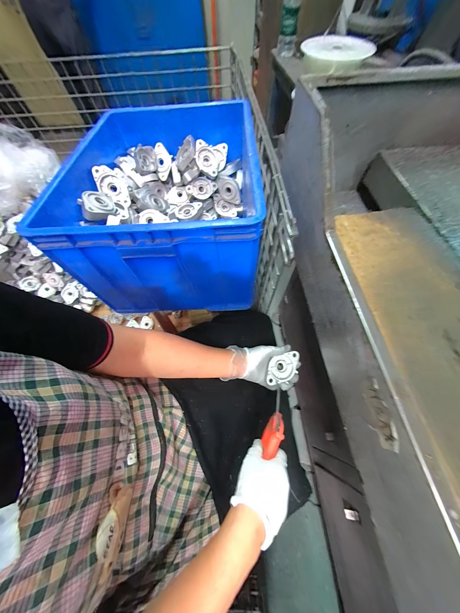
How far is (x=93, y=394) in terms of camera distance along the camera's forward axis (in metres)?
0.228

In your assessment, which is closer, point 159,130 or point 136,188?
point 136,188

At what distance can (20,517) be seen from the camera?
14.1 cm

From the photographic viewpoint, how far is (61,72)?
2.518 feet

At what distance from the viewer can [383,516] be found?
10.36 inches

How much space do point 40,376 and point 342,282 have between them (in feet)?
1.255

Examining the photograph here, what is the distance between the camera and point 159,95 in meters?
0.859

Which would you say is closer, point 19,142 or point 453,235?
point 453,235

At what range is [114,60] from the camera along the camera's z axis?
2.323ft

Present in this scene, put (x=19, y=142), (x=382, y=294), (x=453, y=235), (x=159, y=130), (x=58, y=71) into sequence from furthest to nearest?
(x=19, y=142) → (x=58, y=71) → (x=159, y=130) → (x=453, y=235) → (x=382, y=294)

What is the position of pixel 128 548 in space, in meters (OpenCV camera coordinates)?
(-0.136, 0.324, 0.270)

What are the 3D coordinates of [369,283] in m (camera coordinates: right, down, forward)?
(0.220, -0.036, 0.317)

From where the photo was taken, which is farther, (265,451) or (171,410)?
(171,410)

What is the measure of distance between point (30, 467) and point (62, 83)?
1.297 metres

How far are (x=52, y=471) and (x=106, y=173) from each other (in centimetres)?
60.2

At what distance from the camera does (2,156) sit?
83.9 centimetres

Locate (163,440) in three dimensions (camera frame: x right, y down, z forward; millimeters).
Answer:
(-111, 224, 336)

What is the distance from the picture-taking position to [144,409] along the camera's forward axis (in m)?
0.350

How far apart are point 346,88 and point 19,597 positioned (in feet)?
2.692

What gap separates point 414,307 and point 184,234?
36.7 cm

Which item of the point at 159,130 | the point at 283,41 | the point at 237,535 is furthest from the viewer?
the point at 283,41

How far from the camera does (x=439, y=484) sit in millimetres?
191

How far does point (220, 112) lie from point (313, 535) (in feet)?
5.007
